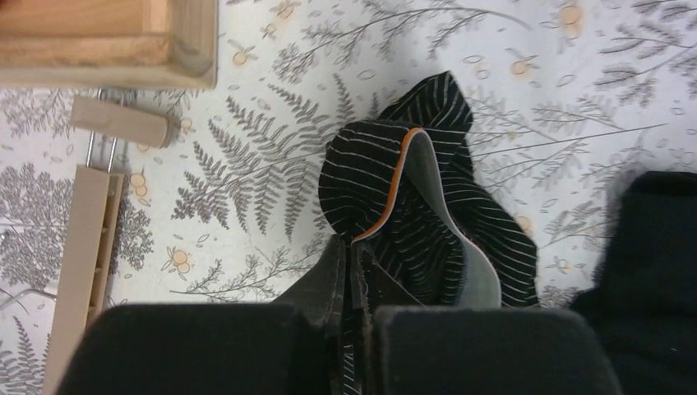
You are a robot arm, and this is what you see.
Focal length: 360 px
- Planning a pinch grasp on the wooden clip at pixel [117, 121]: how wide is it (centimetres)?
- 2.0 centimetres.
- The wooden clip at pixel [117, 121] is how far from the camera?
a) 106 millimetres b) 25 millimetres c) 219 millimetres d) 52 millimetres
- c
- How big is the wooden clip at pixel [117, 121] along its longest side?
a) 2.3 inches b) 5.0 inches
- a
